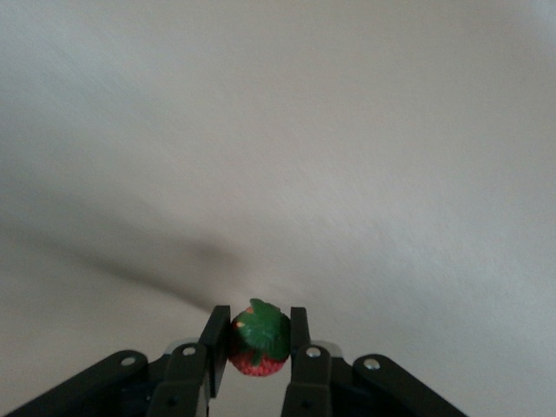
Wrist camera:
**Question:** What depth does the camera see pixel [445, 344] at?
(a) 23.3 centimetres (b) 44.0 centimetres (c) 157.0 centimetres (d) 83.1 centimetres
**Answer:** (a)

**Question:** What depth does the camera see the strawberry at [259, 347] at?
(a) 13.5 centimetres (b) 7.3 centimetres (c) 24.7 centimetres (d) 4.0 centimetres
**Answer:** (a)

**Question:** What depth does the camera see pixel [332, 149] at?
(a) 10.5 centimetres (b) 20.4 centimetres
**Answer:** (b)

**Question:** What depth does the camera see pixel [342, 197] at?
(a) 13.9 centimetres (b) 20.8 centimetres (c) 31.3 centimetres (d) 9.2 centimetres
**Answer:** (b)

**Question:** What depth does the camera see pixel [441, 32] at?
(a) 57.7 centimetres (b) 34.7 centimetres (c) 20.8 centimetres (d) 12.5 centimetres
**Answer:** (c)

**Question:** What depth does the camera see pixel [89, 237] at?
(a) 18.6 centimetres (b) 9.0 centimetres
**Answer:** (a)

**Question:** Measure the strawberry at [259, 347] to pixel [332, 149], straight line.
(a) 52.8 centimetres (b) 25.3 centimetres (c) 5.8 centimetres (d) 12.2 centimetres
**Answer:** (d)

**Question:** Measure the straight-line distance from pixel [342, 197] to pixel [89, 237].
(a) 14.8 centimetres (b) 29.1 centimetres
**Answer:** (a)

